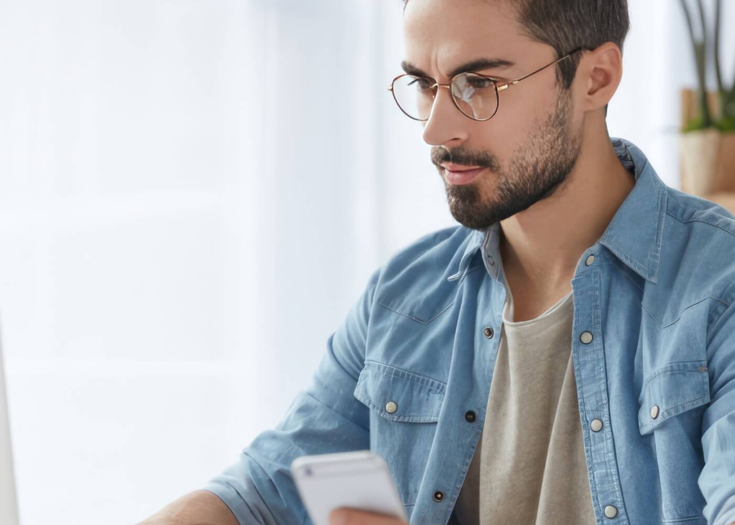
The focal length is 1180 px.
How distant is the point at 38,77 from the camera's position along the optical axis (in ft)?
7.76

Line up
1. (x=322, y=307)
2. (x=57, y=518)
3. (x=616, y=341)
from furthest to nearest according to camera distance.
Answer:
1. (x=322, y=307)
2. (x=57, y=518)
3. (x=616, y=341)

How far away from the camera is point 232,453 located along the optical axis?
2.63 metres

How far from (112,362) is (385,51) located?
110 cm

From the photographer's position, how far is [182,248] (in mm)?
2590

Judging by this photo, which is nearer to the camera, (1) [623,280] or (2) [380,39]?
(1) [623,280]

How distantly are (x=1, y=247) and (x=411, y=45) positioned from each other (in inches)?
44.3

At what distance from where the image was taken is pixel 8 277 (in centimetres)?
230

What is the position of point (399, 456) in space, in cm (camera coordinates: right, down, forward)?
(4, 26, 155)

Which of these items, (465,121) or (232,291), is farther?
(232,291)

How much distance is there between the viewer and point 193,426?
259 cm

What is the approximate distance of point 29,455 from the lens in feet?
7.59

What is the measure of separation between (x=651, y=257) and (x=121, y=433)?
1407mm

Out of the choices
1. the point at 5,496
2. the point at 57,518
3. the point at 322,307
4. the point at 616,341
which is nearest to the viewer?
the point at 5,496

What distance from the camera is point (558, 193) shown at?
1.56 metres

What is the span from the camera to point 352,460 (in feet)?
2.73

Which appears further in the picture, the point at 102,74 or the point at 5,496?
the point at 102,74

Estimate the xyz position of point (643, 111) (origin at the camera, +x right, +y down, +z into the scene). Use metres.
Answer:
(0.83, -0.45, 3.55)

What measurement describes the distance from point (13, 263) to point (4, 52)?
0.41 m

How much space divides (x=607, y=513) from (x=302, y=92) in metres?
1.69

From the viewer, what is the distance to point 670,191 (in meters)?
1.52

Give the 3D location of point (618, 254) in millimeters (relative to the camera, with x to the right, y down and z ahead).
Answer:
(305, -10, 1431)

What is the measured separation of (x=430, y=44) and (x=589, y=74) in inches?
9.5
